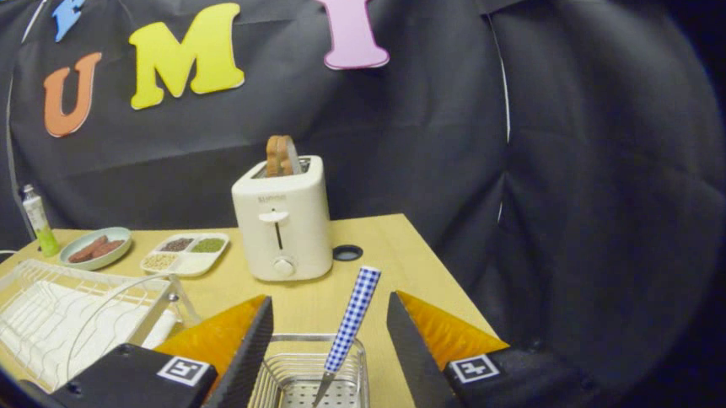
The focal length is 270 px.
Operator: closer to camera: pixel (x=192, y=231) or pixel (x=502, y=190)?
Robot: pixel (x=192, y=231)
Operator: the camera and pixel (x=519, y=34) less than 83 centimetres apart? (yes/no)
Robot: yes
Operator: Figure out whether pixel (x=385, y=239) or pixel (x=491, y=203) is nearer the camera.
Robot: pixel (x=385, y=239)
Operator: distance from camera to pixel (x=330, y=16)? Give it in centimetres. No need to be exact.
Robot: about 52 centimetres
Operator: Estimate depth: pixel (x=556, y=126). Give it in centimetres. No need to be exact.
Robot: about 49 centimetres
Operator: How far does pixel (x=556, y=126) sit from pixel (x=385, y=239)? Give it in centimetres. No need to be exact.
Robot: about 50 centimetres
